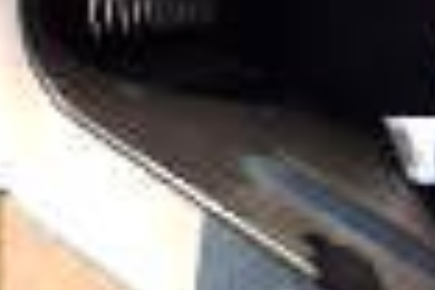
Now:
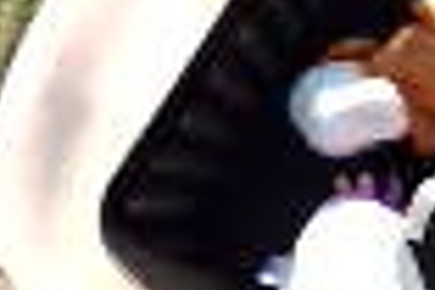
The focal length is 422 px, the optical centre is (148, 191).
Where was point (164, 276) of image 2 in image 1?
[185, 133]
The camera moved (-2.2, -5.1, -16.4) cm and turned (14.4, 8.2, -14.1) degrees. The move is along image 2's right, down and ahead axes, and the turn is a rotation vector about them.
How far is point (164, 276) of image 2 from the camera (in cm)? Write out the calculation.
In image 1: (185, 133)
Lens distortion: small
Corrected for the turn = (185, 133) rotated by (-14.4, -8.2, 14.1) degrees = (125, 242)
Disparity in x = 125 − 164 = -39 px
Pixels from centre = 125 − 148 = -23 px
Depth = (focal length × move right − pixels from centre × move ahead) ÷ disparity = (422 × (-2.2) − (-23) × (-16.4)) ÷ (-39) = (-928.4 − 377.2) ÷ (-39) = -1305.6 ÷ (-39) = 33.5 cm
